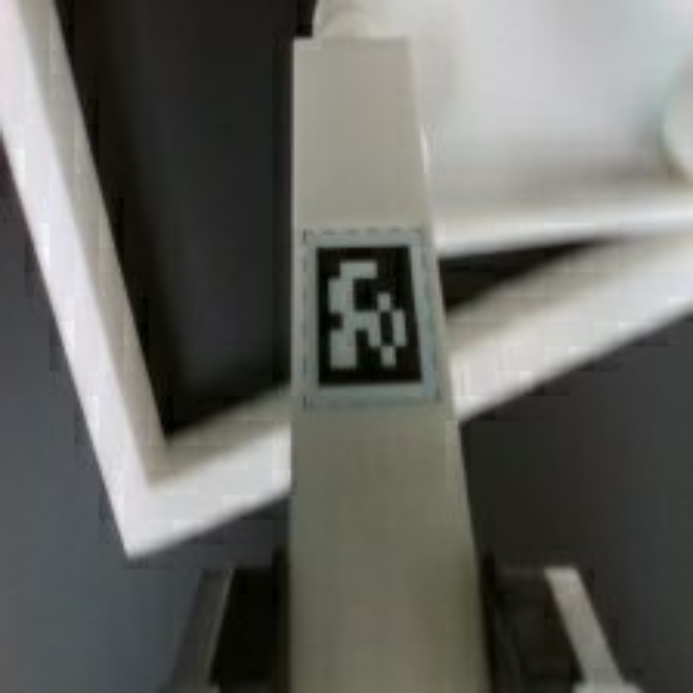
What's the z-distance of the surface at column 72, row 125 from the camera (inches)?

approximately 8.7 inches

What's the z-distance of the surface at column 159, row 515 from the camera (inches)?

approximately 10.1 inches

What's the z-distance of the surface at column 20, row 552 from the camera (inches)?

approximately 10.9 inches

